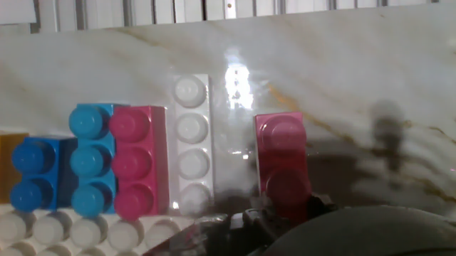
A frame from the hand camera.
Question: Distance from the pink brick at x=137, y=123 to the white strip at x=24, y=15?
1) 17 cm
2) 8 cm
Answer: 1

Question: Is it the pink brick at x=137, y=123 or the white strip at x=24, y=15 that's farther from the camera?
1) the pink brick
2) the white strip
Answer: 2

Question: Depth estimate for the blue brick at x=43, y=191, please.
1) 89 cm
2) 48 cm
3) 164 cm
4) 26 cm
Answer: 4

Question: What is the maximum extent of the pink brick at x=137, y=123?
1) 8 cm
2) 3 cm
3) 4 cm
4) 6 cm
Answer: 1

